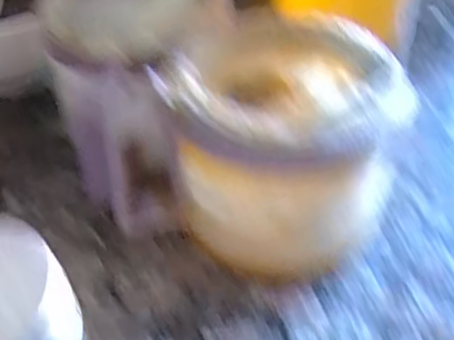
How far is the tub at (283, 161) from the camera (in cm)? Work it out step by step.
Edges: (283, 13), (283, 281)
True span ≈ 10.9 cm
Span in pixels = 281 − 13 = 268 px
Focal length ≈ 620 px
Depth = focal length × true span ÷ span in pixels = 620 × 10.9 ÷ 268 = 25.2 cm
